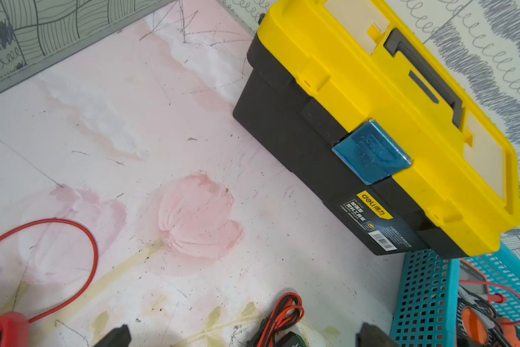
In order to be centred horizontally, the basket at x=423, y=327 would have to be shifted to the left.
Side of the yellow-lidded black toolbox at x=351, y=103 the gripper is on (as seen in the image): left
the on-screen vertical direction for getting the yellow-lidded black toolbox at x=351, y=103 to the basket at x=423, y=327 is down
